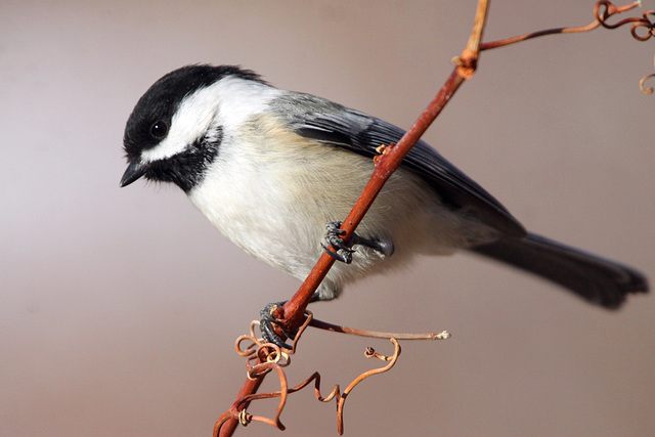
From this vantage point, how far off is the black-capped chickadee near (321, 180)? About 202 millimeters.
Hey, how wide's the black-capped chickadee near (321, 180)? Around 41 millimeters across.
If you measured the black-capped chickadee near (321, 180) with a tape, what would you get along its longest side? Around 127 millimeters long.
